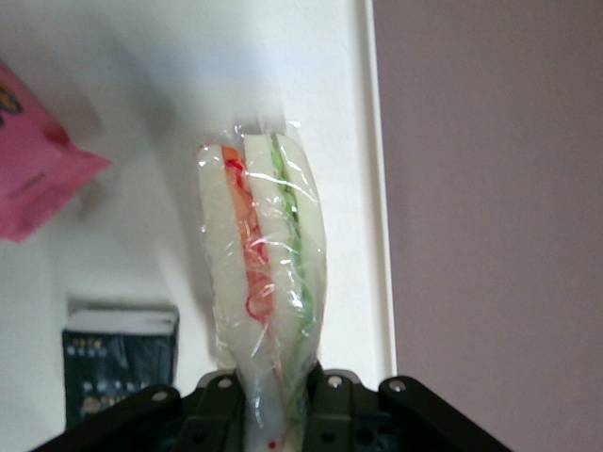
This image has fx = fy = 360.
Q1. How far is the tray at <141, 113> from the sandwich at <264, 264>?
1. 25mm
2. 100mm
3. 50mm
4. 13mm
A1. 2

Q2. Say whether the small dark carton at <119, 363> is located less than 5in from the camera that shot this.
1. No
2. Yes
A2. 1

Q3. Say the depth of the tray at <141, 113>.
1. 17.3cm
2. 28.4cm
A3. 1

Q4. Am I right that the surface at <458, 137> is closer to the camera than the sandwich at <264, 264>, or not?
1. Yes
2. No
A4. 2

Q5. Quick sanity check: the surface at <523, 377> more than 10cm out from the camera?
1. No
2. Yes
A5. 2

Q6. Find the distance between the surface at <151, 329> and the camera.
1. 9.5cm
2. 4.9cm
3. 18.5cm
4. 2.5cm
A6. 3

